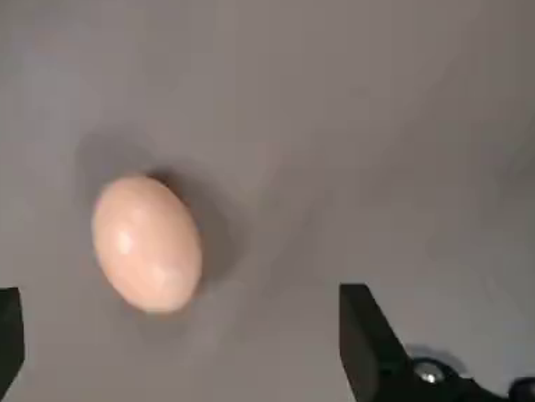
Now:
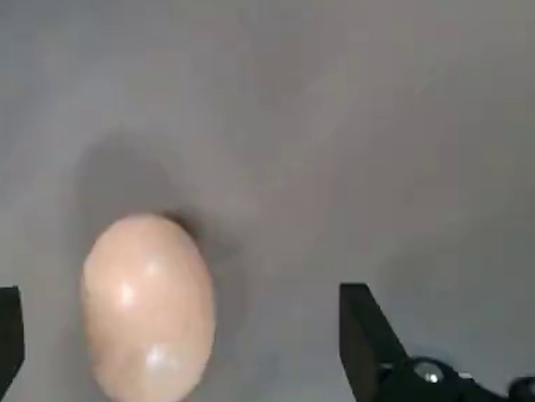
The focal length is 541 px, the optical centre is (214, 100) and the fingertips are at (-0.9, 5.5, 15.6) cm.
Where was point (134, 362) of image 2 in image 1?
[140, 278]
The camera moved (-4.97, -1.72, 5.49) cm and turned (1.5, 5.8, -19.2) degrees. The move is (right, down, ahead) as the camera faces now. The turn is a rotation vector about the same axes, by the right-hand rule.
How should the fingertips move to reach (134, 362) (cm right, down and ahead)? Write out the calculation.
Match in image 1: (140, 278)
Lens distortion: small
Without the rotation = (140, 278) rotated by (-1.5, -5.8, 19.2) degrees = (24, 253)
Parallax in x = 24 - 134 = -110 px
Pixels from centre = 24 - 214 = -190 px
Depth = (focal length × move right - pixels from centre × move ahead) / parallax = (541 × (-4.97) - (-190) × 5.49) / (-110) = (-2688.77 - (-1043.1)) / (-110) = -1645.67 / (-110) = 15.0 cm
Right of the camera = (x - centre x) × depth / focal length = (134 - 214) × 15.0 / 541 = -2.2 cm
Down from the camera = (y - centre y) × depth / focal length = (362 - 100) × 15.0 / 541 = 7.3 cm
Offset = (right, down, depth) - fingertips = (-2.2, 7.3, 15.0) - (-0.9, 5.5, 15.6) = (-1.3, 1.8, -0.6) cm
Would closing now pinch that exact spot? maybe
